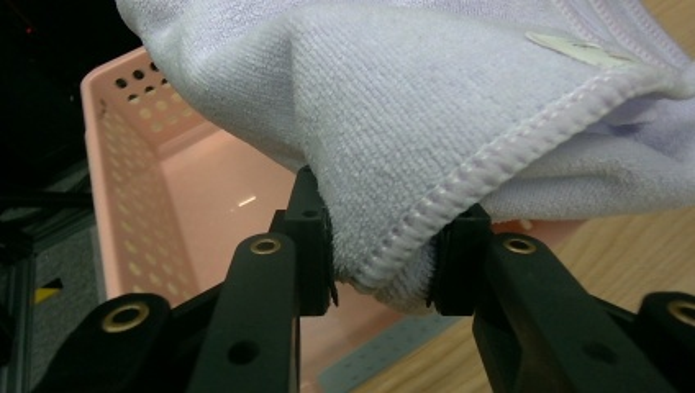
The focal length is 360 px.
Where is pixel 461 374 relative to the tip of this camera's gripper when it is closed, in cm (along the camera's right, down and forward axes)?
(5.1, 9.3, 7.7)

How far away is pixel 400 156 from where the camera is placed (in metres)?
0.077

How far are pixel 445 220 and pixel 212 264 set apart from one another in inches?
8.51

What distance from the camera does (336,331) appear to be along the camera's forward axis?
8.33 inches

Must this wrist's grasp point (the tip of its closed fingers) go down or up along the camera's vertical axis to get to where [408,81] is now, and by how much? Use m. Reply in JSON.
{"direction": "up", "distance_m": 0.028}

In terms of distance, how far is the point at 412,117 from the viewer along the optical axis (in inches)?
3.06

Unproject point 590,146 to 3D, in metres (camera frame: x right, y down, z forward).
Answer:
(0.063, -0.013, 0.091)

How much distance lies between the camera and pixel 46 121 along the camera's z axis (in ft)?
3.954

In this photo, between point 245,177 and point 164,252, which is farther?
point 245,177

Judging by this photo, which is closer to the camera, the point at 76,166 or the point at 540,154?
the point at 540,154

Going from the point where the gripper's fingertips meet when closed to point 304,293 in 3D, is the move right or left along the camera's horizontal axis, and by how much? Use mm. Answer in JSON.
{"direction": "left", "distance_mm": 20}

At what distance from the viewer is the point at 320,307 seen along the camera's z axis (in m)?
0.083

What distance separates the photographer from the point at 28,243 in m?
1.153

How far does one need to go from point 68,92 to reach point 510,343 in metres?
1.631

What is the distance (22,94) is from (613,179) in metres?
1.547

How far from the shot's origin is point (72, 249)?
1135mm

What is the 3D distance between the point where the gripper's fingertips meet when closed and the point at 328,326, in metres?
0.130

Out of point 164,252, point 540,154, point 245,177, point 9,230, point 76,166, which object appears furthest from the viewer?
point 76,166

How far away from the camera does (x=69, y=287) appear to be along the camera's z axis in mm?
1053

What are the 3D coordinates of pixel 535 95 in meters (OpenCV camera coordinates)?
(0.039, -0.021, 0.073)

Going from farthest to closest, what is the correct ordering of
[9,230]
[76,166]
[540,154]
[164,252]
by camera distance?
[76,166], [9,230], [164,252], [540,154]

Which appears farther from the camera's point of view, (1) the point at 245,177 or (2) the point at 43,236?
(2) the point at 43,236

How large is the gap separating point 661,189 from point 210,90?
12.6 cm

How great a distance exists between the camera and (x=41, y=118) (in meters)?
1.190

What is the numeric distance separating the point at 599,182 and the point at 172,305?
0.663ft

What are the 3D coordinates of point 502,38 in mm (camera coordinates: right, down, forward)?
(37, -38, 84)

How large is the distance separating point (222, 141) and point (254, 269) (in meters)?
0.284
